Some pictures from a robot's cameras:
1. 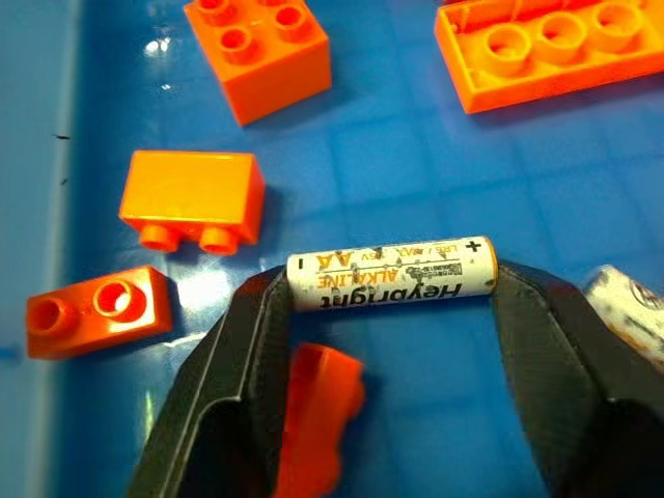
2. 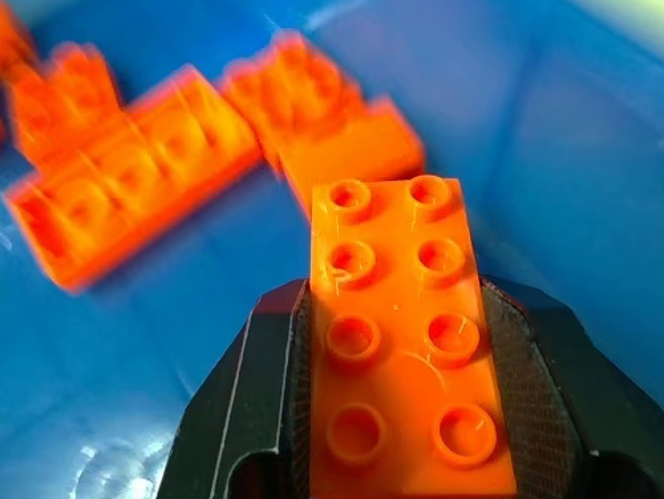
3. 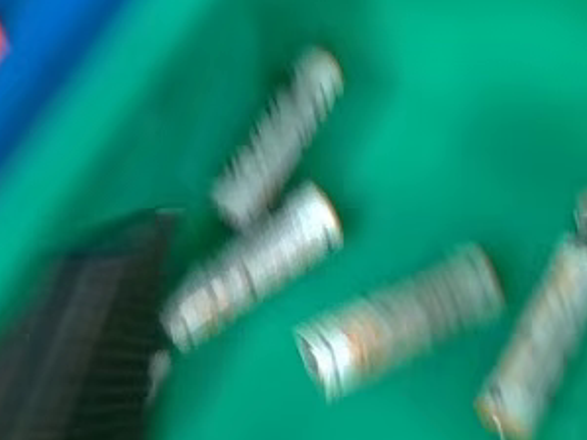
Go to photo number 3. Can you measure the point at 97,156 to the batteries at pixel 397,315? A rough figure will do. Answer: about 9 cm
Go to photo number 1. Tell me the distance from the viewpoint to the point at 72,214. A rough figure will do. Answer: about 12 cm
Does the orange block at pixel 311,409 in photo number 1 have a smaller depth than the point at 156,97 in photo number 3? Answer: yes
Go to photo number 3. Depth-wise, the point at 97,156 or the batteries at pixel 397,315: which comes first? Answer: the point at 97,156
